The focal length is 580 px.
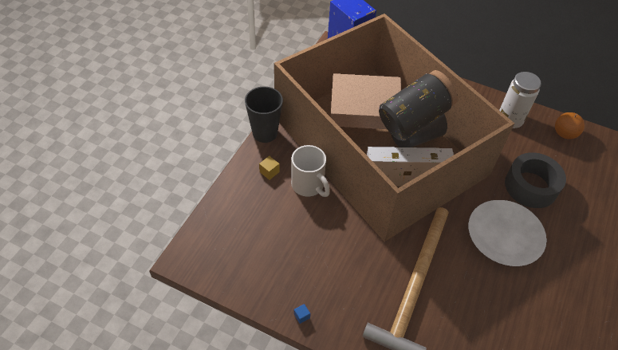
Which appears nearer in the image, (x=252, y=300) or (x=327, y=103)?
(x=252, y=300)

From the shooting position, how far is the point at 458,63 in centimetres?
177.9

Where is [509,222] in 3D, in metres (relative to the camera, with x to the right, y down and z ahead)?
(0.414, 0.097, 1.202)

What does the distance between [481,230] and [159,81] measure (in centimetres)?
184.0

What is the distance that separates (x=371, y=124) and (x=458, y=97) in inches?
7.62

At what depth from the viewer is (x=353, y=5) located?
1.336 m

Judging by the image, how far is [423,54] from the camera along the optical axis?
1270 mm

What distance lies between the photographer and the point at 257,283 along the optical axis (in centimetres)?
110.5

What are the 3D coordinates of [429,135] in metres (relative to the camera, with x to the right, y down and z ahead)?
(0.261, -0.086, 1.266)

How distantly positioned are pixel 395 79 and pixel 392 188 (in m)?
0.325

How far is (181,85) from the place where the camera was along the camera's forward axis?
2.611 m

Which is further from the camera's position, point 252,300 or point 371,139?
point 371,139

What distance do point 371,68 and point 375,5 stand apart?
40.5cm

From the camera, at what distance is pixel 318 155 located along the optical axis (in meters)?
1.211

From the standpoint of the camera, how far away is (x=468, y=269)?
3.732 ft

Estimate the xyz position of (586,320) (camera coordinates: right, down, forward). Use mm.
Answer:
(514, 271, 1082)

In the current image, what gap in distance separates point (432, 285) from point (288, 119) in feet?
1.554

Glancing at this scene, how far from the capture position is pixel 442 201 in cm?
121.0

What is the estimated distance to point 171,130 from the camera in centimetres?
245.2

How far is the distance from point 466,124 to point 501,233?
243 millimetres
